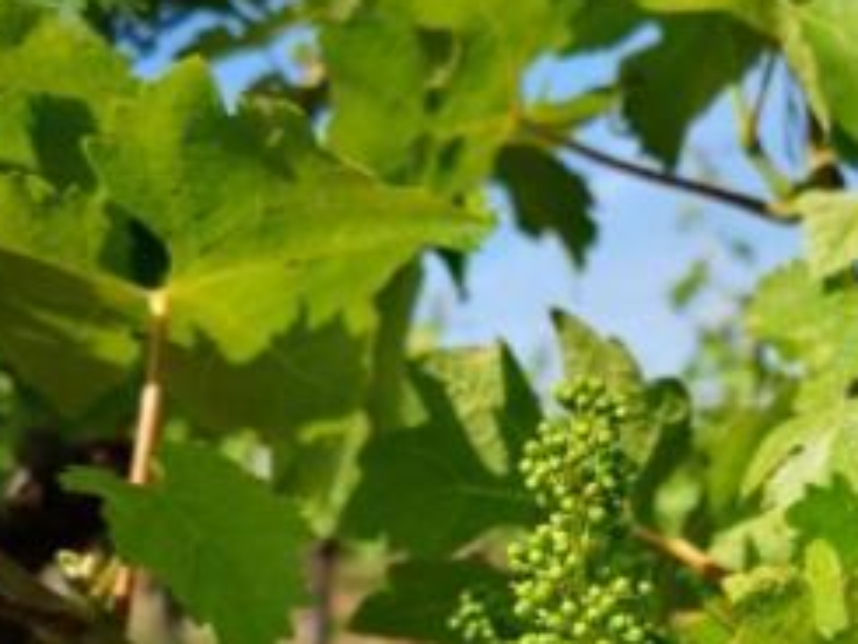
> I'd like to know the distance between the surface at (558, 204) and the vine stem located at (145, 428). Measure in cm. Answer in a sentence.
From the surface at (558, 204) to the vine stem located at (145, 428) it is 24.4 cm.
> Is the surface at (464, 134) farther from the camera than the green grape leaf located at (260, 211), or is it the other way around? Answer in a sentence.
Of the surface at (464, 134) and the green grape leaf located at (260, 211), the one farther from the camera is the surface at (464, 134).
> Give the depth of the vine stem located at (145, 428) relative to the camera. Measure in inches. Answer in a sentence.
Along the camera's viewing axis, the vine stem located at (145, 428) is 23.6 in out.
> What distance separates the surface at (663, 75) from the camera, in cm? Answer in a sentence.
The camera is separated from the surface at (663, 75) by 76.6 cm.
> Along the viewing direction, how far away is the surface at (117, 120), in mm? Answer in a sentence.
The camera sees the surface at (117, 120) at a depth of 571 mm.
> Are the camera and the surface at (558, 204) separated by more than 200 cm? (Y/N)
N
